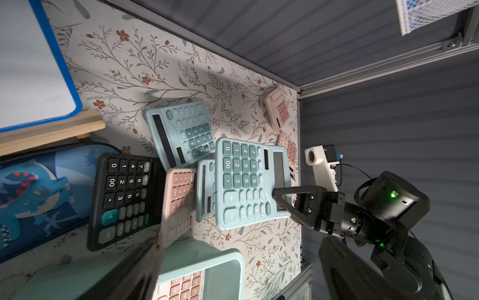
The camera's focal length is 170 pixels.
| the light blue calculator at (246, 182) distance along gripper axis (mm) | 132 |
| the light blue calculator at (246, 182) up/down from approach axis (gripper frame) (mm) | 59 down |
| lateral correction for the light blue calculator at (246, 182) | right |
